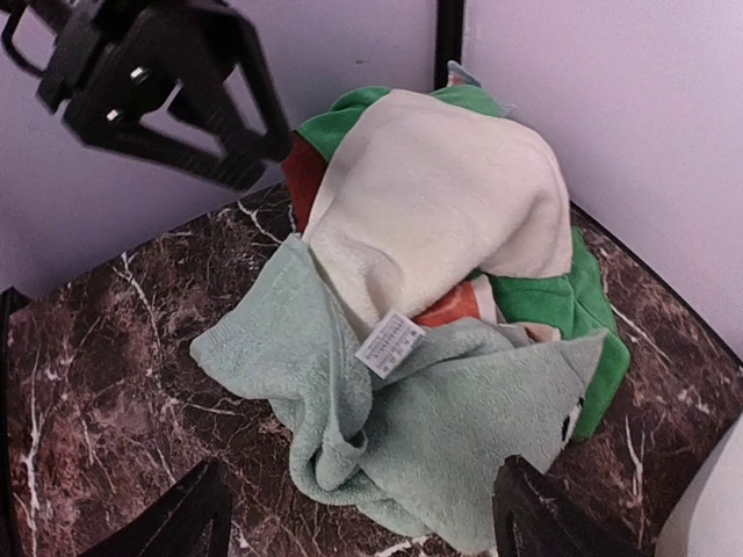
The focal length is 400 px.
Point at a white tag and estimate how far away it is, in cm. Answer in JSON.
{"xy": [392, 339], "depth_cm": 20.2}
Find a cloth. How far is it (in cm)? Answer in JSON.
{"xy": [409, 447], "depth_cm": 21.4}
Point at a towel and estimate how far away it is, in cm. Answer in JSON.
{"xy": [439, 190], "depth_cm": 25.5}
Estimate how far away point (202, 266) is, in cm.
41.2
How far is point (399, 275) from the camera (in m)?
0.246
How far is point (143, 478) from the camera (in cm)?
26.6
